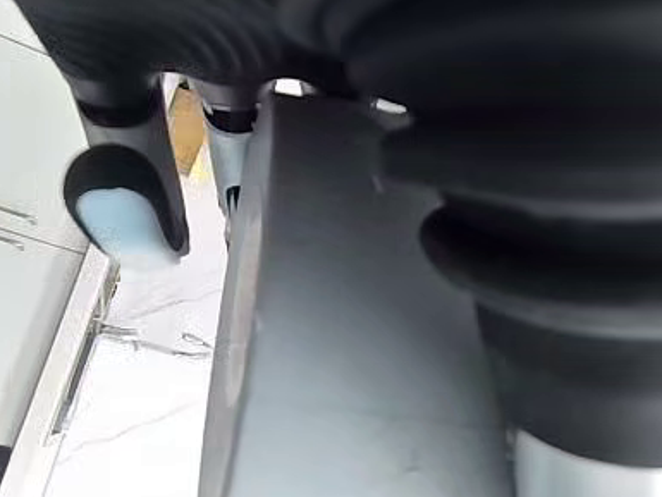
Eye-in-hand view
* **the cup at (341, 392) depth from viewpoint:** 7.8 centimeters
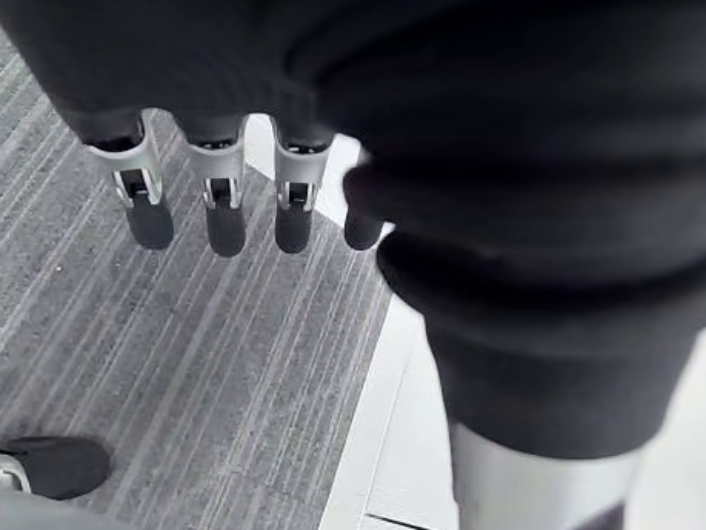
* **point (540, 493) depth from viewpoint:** 7.0 centimeters
